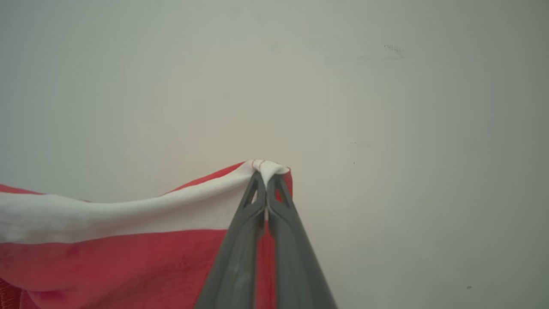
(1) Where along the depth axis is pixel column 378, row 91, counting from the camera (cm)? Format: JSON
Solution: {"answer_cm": 25.3}
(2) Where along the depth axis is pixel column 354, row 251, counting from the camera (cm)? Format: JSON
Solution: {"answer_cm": 25.3}
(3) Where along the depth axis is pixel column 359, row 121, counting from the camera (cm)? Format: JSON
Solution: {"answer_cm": 25.6}
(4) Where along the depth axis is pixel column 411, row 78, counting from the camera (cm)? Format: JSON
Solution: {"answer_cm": 24.6}
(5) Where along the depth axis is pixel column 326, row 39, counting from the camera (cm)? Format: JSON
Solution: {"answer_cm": 26.4}
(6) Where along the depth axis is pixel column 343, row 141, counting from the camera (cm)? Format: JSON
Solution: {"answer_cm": 25.7}
